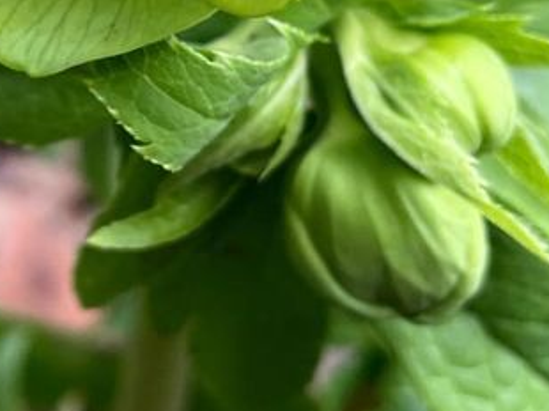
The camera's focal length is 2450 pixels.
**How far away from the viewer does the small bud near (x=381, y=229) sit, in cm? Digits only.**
25

